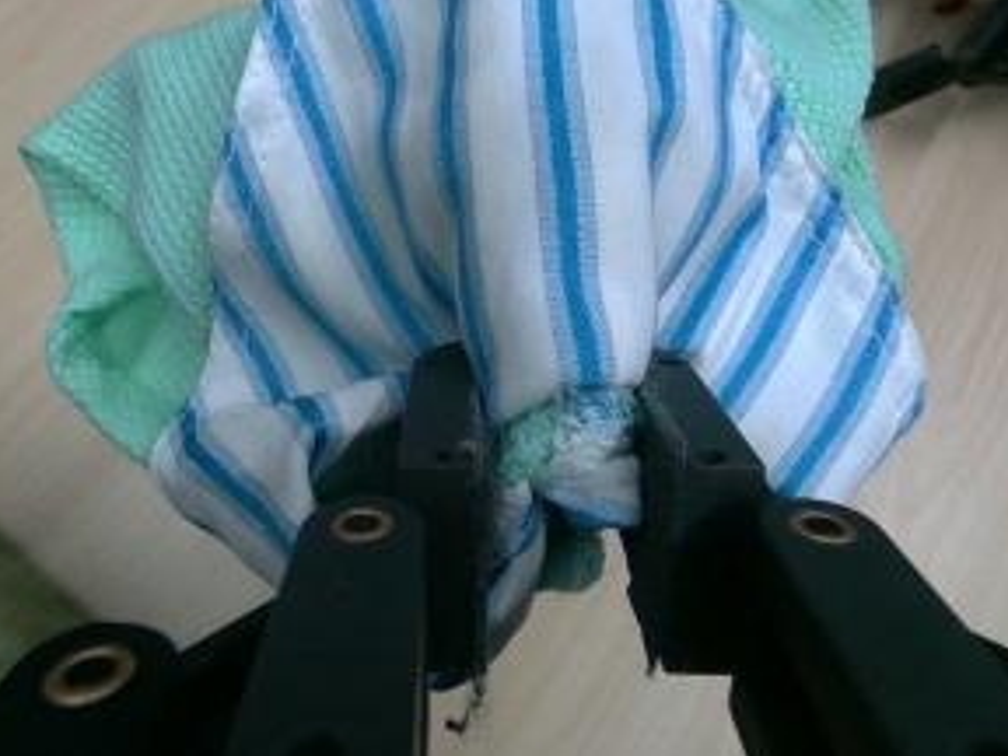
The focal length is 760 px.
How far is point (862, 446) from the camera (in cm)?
10.2
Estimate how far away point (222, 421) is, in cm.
10.7
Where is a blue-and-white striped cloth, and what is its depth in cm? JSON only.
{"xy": [523, 180], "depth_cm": 8.7}
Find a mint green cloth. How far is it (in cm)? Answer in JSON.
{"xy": [120, 155], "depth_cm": 14.1}
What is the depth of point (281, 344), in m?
0.113
